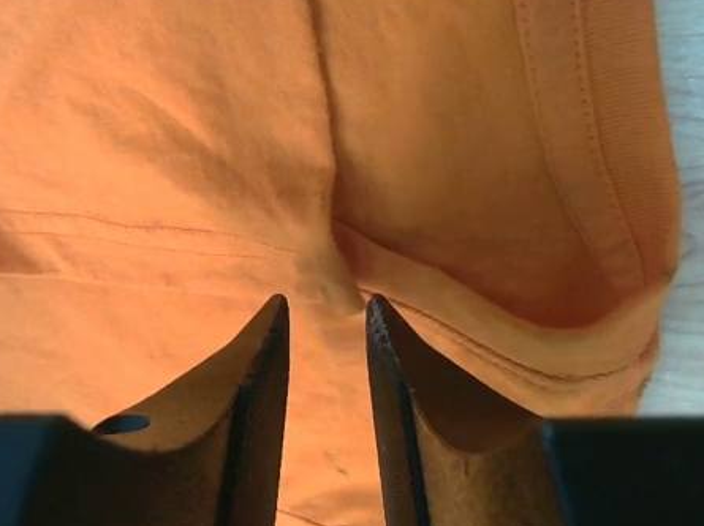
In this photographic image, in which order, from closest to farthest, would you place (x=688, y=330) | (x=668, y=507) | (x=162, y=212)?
(x=668, y=507) < (x=688, y=330) < (x=162, y=212)

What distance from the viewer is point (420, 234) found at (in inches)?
5.63

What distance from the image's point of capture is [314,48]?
0.125 m

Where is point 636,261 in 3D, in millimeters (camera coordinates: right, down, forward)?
(57, 0, 124)

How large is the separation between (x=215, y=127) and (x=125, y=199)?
0.039m

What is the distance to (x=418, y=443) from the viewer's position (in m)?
0.064

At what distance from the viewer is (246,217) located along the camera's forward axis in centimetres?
14.7

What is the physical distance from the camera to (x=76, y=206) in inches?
6.74

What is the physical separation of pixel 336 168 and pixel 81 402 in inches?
6.27

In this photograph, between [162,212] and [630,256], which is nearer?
[630,256]

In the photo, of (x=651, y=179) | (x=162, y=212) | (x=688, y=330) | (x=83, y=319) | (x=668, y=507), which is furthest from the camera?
(x=83, y=319)

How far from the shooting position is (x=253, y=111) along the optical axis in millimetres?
136

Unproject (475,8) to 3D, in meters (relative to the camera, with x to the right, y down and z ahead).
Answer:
(0.023, -0.047, 0.112)

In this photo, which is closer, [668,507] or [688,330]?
[668,507]

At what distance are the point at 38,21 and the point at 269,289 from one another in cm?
8.7

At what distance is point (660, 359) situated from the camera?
5.67 inches

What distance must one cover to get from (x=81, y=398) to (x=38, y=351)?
0.025 m

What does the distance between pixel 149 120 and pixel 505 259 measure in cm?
9.0

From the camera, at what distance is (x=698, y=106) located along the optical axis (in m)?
0.112

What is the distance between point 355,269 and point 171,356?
0.279ft

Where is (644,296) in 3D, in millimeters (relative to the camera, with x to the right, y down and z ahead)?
(57, 6, 120)

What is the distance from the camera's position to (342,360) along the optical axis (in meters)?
0.175
